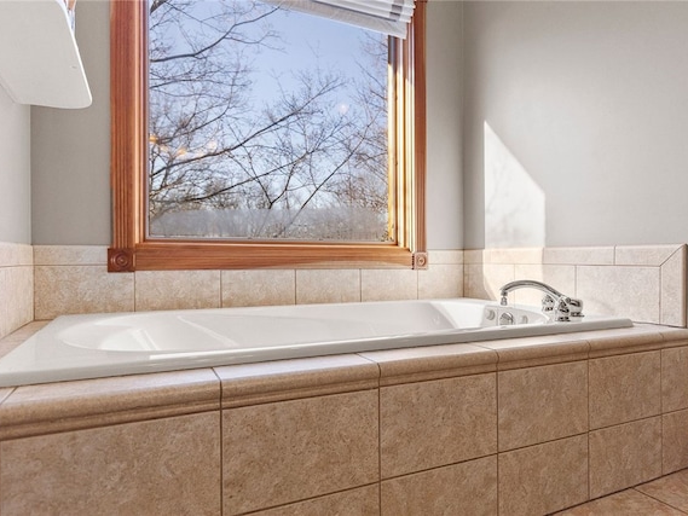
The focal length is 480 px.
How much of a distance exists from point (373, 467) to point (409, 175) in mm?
1754

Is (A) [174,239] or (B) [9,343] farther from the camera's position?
(A) [174,239]

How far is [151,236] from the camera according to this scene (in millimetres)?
2096

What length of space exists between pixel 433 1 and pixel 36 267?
7.69 ft

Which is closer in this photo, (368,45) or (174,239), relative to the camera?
(174,239)

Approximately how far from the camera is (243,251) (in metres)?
2.17

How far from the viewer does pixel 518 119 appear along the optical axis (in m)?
2.33

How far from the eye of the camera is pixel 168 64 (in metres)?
2.12

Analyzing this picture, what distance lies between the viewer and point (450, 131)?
266cm

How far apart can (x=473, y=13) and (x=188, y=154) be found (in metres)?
1.73

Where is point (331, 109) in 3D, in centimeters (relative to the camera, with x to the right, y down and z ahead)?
(-6, -76, 245)

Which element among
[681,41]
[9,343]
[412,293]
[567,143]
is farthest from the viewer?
[412,293]

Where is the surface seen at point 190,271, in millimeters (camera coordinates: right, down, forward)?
(-665, 58, 2076)

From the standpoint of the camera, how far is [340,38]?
247cm

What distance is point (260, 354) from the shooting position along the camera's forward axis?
1093mm

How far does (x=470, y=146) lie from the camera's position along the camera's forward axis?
2.64 metres

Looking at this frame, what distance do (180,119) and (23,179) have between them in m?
0.67

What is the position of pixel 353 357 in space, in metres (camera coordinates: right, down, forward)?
(0.02, 0.24, 1.16)

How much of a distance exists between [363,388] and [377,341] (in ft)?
0.54

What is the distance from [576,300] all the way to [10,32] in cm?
187

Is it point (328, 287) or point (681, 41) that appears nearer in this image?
point (681, 41)

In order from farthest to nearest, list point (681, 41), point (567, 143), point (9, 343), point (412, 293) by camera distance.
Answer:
point (412, 293), point (567, 143), point (681, 41), point (9, 343)

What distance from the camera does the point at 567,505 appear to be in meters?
1.37
